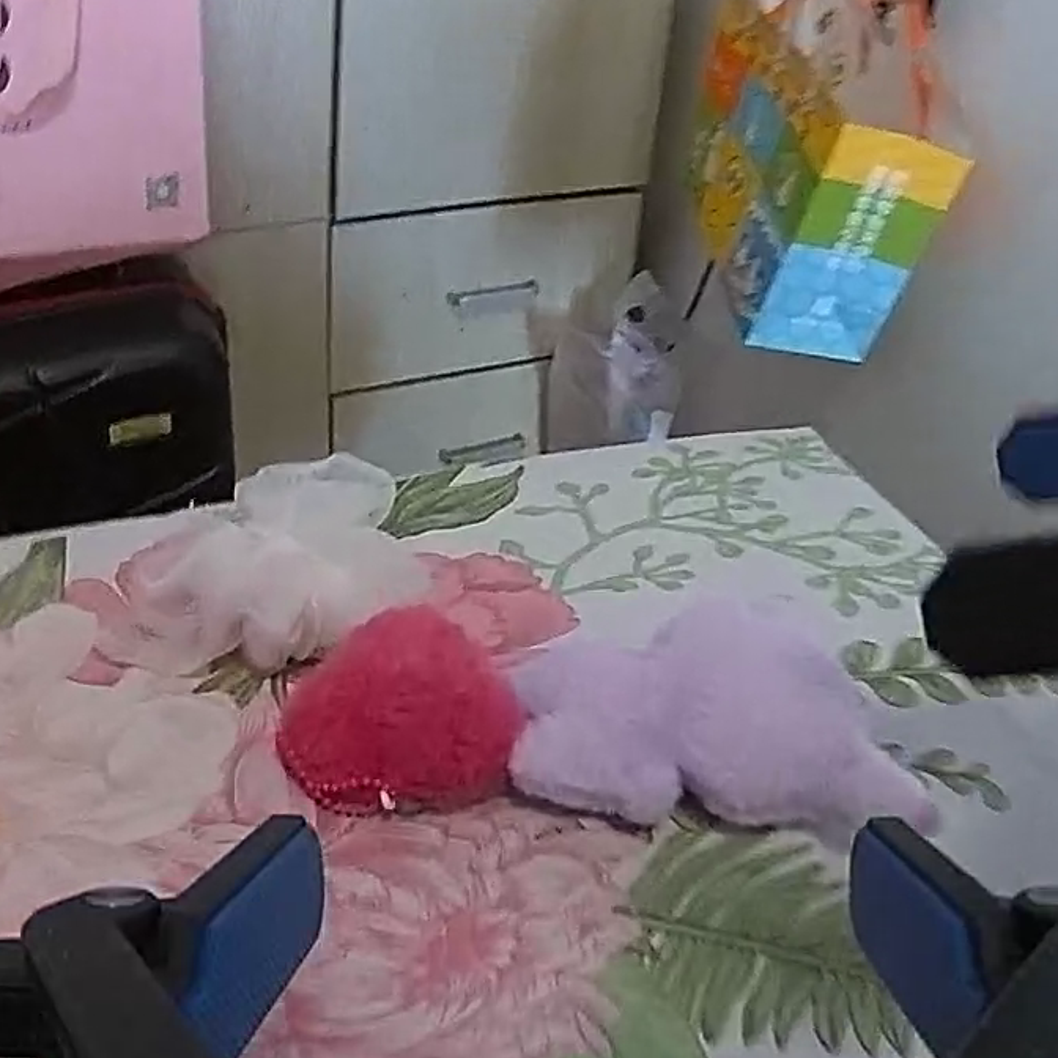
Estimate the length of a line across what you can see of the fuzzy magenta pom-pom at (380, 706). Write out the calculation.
Real span: about 5.4 cm
Opposite edges: (331, 653), (470, 802)
Apparent span = sqrt((470 - 331)^2 + (802 - 653)^2) = 204 px
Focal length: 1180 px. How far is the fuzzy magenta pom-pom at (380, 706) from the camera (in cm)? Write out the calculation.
Distance from the camera = focal length * real span / apparent span = 1180 * 5.4 / 204 = 31.2 cm
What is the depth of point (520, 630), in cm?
38.7
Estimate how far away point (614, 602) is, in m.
0.407
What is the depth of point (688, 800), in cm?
33.2
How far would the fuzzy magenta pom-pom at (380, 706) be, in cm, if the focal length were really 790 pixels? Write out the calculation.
Distance from the camera = focal length * real span / apparent span = 790 * 5.4 / 204 = 20.9 cm
